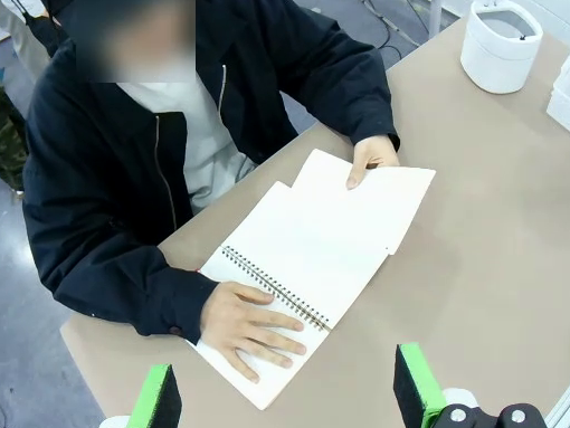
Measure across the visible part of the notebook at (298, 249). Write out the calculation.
Physical size ≈ 20.7 cm
Endpoints: (252, 211), (356, 298)
Size in pixels = √((356 - 252)² + (298 - 211)²) = 136 px
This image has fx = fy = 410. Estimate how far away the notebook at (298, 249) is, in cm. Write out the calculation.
Distance = focal length × physical size / size in pixels = 410 × 20.7 / 136 = 62.4 cm
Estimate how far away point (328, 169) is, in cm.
59.0
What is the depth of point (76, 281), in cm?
54.6
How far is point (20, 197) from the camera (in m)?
1.947
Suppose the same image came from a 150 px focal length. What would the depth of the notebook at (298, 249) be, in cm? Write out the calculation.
Distance = focal length × physical size / size in pixels = 150 × 20.7 / 136 = 22.8 cm
